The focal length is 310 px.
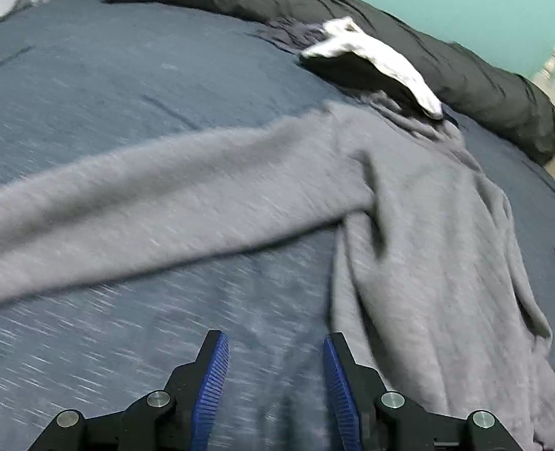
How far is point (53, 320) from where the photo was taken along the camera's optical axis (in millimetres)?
163

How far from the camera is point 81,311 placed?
0.580 feet

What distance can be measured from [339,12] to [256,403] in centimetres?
99.7

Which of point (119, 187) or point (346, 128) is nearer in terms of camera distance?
point (119, 187)

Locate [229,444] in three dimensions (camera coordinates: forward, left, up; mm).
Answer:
(154, 29, -130)

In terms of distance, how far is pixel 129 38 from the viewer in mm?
493

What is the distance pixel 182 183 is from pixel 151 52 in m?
0.37

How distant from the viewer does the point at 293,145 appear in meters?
0.34

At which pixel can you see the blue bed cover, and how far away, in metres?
(70,87), 0.331 metres

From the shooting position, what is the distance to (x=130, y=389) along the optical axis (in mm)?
157

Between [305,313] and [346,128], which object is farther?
[346,128]

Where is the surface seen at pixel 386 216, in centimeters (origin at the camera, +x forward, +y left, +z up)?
(29.6, -10.6, 1.0)

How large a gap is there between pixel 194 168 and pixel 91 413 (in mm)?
209

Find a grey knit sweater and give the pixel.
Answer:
[426,224]

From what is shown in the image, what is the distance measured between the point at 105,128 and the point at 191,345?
250mm

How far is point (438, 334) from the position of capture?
0.816 feet

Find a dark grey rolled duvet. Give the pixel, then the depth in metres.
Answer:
(324, 10), 0.770 metres

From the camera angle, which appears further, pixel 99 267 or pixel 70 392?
pixel 99 267

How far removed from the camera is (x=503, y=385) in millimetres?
219

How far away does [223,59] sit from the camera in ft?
1.71
